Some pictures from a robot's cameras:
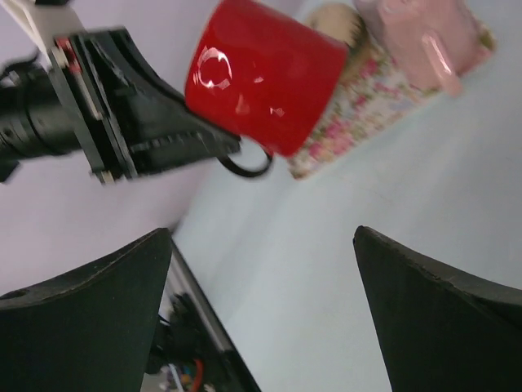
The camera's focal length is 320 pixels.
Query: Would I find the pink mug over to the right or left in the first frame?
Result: Right.
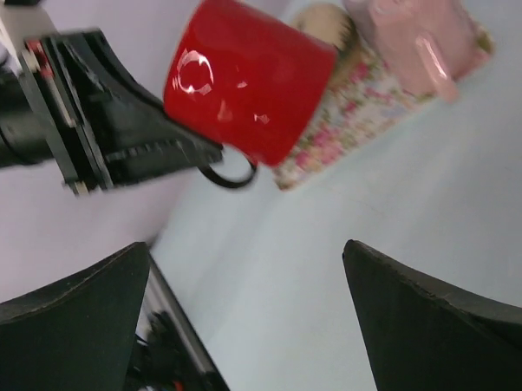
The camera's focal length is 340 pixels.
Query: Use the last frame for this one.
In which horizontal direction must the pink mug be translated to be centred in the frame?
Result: Left.
